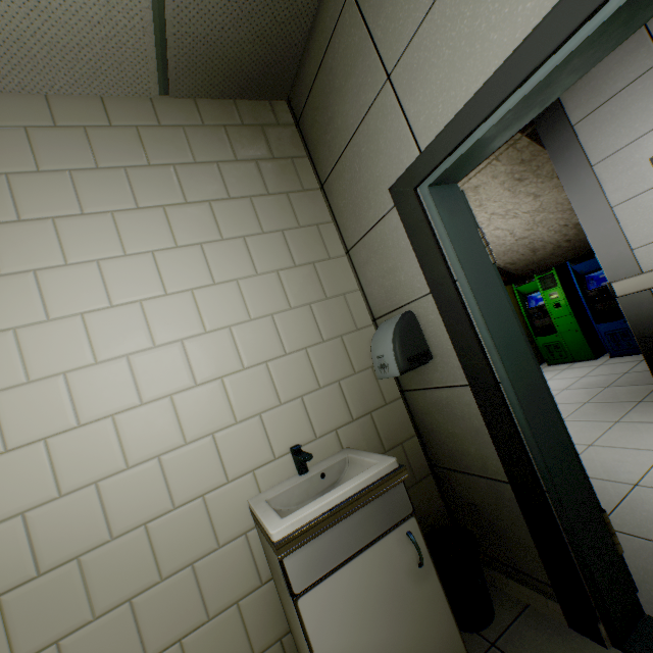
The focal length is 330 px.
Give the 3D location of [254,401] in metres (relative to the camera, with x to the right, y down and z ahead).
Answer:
(-0.38, 0.40, 1.74)

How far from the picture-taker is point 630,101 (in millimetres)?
3102

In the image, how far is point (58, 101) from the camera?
1.72m

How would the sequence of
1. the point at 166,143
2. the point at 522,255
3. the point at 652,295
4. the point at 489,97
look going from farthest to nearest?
the point at 522,255
the point at 652,295
the point at 166,143
the point at 489,97

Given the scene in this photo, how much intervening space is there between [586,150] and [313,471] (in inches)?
168

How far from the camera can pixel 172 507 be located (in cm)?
149

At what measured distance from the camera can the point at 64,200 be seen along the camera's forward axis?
1618mm

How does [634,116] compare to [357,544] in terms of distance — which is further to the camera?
[634,116]

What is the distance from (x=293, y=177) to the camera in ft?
7.14

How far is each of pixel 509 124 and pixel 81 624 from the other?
2529mm

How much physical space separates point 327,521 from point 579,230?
248 inches

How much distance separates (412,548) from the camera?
140cm

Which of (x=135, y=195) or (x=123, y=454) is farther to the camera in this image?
(x=135, y=195)

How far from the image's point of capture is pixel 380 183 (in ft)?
5.69

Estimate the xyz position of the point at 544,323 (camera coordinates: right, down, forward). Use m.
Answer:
(3.76, -0.04, 5.63)

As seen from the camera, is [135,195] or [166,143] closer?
[135,195]

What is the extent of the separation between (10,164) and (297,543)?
2132mm

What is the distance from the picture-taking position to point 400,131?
1521 millimetres

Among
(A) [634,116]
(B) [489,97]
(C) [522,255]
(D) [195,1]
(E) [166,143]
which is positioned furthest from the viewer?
(C) [522,255]

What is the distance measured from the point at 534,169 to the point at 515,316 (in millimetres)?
4013

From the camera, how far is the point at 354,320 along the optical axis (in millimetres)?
2098

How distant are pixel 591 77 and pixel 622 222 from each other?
1498mm

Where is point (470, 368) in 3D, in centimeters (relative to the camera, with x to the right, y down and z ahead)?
(68, 20, 153)
